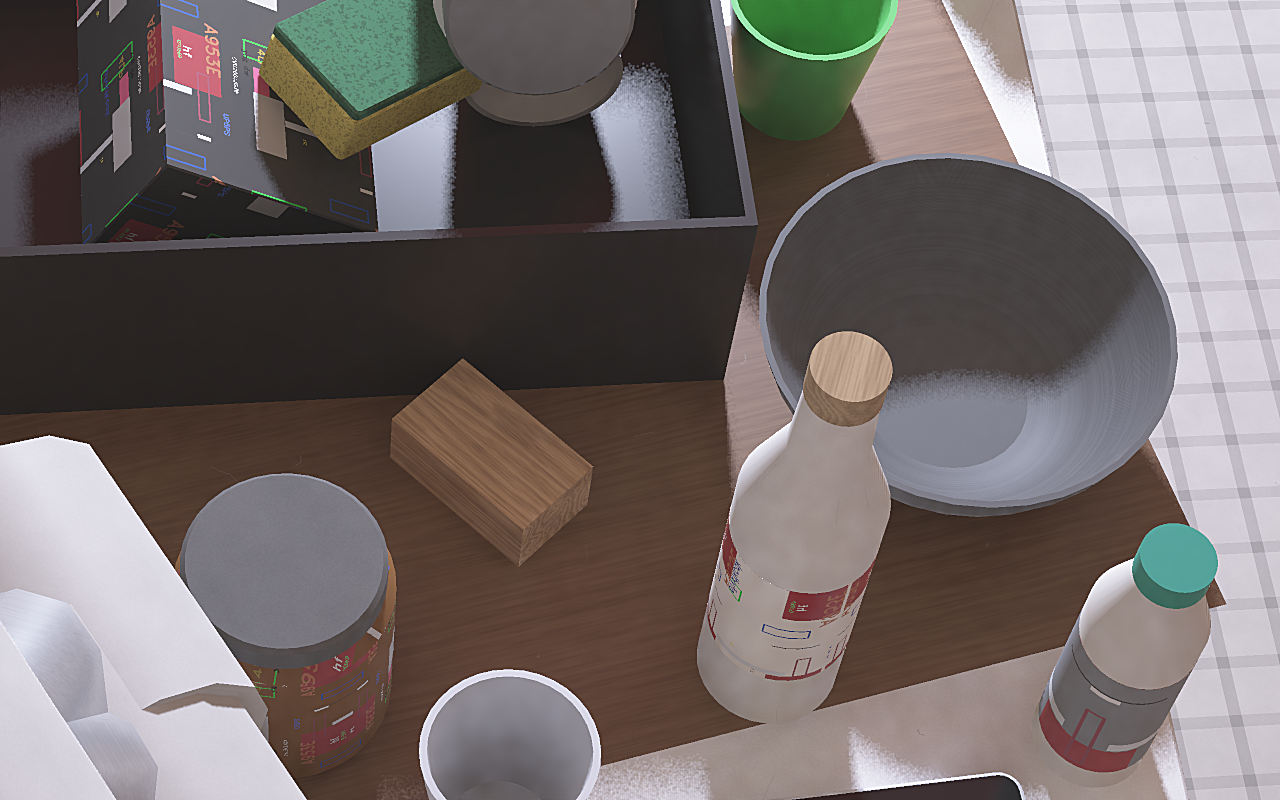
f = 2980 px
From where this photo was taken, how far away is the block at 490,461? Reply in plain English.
I'd say 1.26 m.

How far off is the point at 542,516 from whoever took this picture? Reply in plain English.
Roughly 1.26 m from the viewpoint.

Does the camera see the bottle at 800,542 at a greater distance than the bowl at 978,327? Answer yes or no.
no

